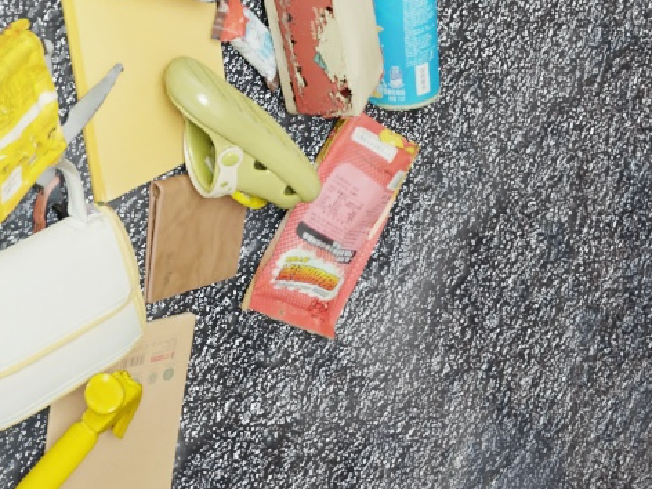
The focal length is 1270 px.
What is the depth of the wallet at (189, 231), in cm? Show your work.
Endpoints: (181, 174), (181, 294)
Actual span ≈ 10.2 cm
Span in the image = 294 - 174 = 120 px
Distance from the camera = focal length · actual span / span in the image = 1270 · 10.2 / 120 = 108.0 cm
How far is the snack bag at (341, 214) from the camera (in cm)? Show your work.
Endpoints: (379, 123), (286, 322)
Actual span ≈ 20.3 cm
Span in the image = √((379 - 286)² + (322 - 123)²) = 220 px
Distance from the camera = focal length · actual span / span in the image = 1270 · 20.3 / 220 = 117.2 cm
